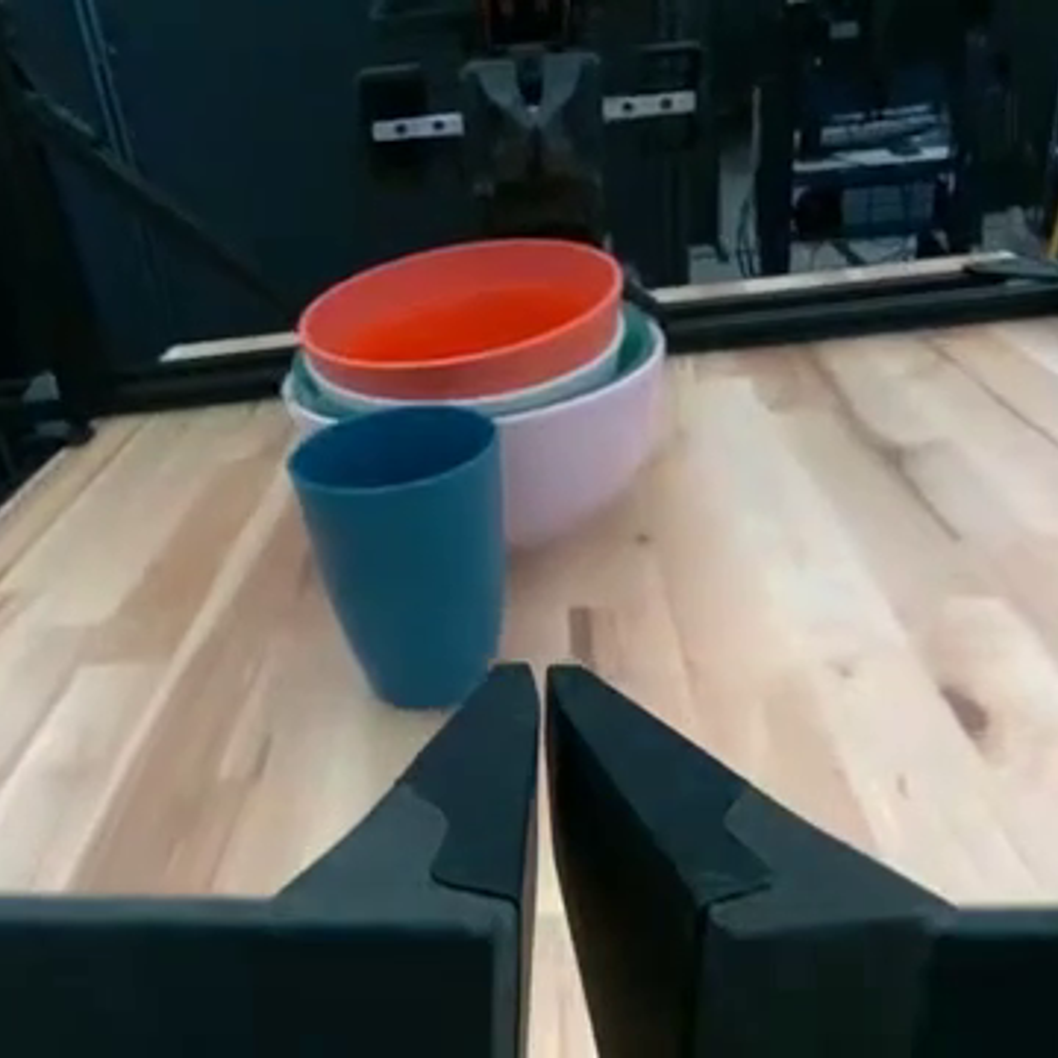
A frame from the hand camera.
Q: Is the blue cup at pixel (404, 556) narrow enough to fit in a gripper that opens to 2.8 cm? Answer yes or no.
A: no
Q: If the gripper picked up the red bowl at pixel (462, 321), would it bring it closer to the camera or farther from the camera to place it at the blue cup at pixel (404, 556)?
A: closer
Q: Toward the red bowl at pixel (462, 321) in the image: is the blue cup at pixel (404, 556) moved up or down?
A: up
